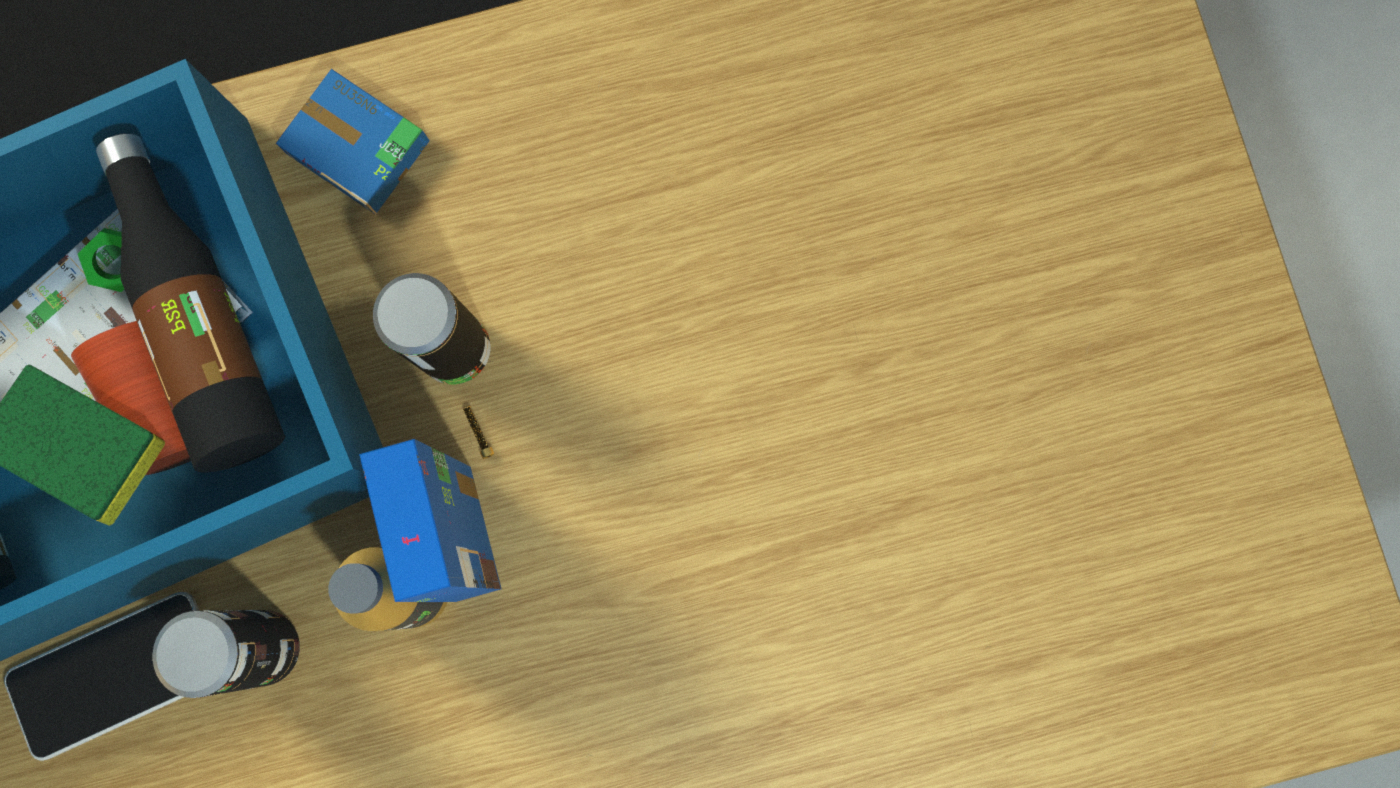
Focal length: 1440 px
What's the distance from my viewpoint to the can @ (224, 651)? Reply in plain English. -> The can @ (224, 651) sits 0.885 metres from the camera.
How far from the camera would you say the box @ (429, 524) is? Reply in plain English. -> The box @ (429, 524) has a depth from the camera of 0.848 metres.
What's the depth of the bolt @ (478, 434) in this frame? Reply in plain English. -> The bolt @ (478, 434) sits 1.027 metres from the camera.
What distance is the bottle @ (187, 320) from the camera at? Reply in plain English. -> Looking through the camera, the bottle @ (187, 320) is about 0.919 metres away.
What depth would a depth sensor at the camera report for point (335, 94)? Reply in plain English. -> In this image, the depth of point (335, 94) is roughly 1.047 metres.
